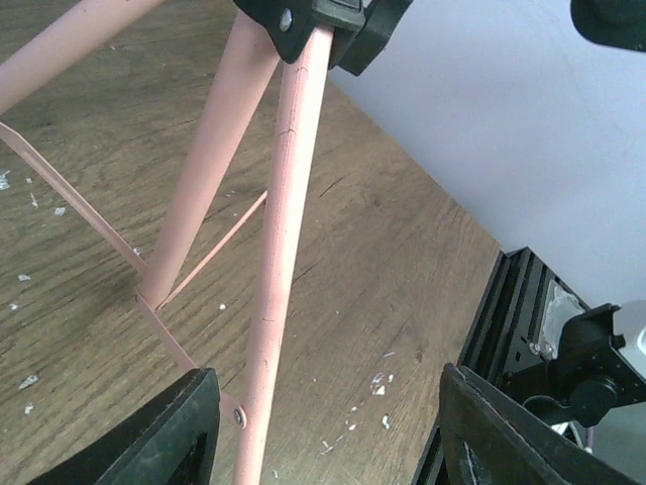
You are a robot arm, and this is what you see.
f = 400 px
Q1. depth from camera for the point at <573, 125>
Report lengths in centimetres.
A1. By my estimate, the point at <573, 125> is 56.2 centimetres from the camera.

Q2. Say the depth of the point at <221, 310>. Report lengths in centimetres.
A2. The z-distance from the camera to the point at <221, 310> is 34.2 centimetres.

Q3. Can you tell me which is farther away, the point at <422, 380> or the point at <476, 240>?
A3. Of the point at <422, 380> and the point at <476, 240>, the more distant from the viewpoint is the point at <476, 240>.

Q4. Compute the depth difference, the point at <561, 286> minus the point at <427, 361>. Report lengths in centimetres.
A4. Along the optical axis, the point at <561, 286> is offset behind the point at <427, 361> by 23.7 centimetres.

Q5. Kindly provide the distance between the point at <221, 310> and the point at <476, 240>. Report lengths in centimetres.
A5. The actual distance between the point at <221, 310> and the point at <476, 240> is close to 43.2 centimetres.

